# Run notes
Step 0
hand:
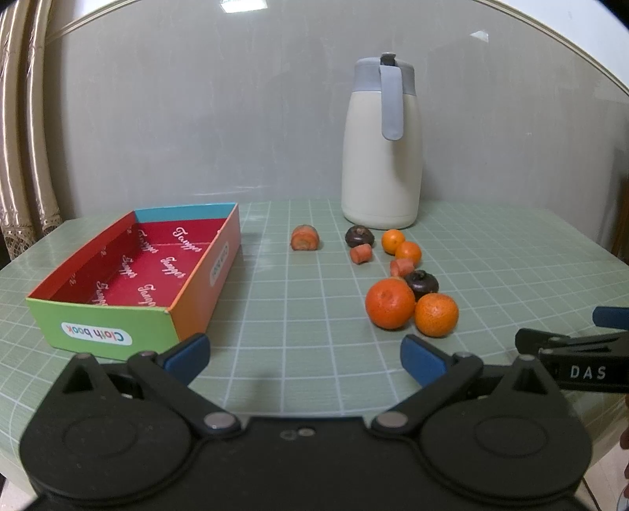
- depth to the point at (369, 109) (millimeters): 356
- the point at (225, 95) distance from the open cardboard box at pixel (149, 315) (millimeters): 508
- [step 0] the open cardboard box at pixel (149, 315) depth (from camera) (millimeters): 166
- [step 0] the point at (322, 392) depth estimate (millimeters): 180
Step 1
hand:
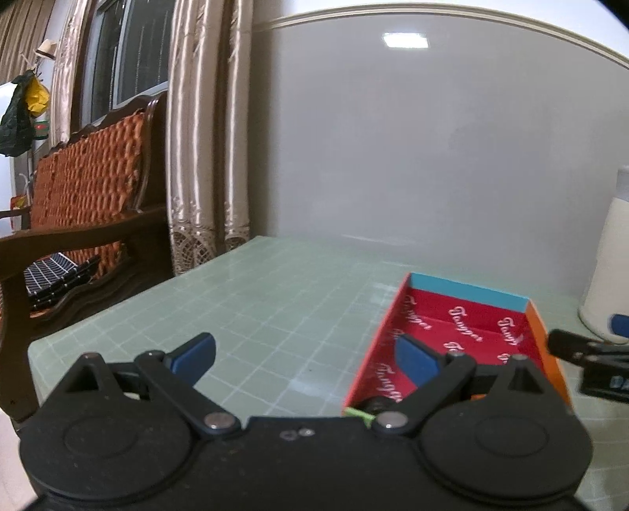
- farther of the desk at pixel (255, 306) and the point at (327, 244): point at (327, 244)
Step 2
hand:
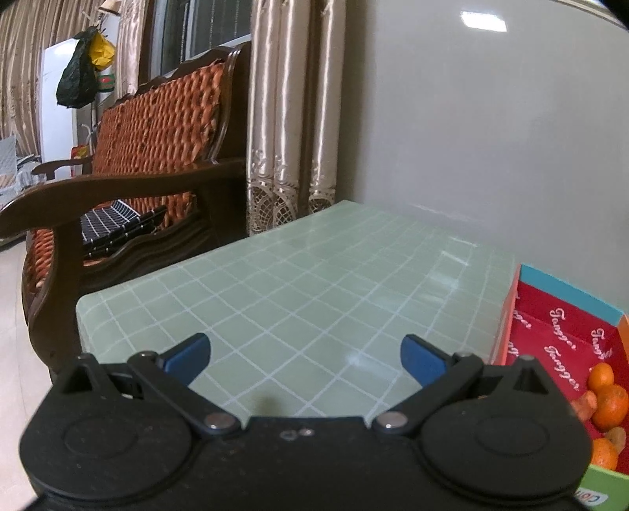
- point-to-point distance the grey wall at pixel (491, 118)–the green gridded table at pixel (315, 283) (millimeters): 438
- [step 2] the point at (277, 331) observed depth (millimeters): 243
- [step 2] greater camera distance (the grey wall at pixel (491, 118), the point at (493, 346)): grey wall at pixel (491, 118)
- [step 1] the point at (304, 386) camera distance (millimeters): 240
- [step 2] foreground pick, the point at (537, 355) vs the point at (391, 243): point at (537, 355)
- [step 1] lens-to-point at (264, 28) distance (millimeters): 538
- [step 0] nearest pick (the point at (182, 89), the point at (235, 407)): point at (235, 407)
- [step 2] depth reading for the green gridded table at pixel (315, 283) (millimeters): 315
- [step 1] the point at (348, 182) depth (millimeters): 583
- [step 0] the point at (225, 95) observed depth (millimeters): 502
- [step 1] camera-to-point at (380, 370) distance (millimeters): 257
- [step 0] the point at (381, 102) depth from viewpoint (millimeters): 313
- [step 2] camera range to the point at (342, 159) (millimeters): 637
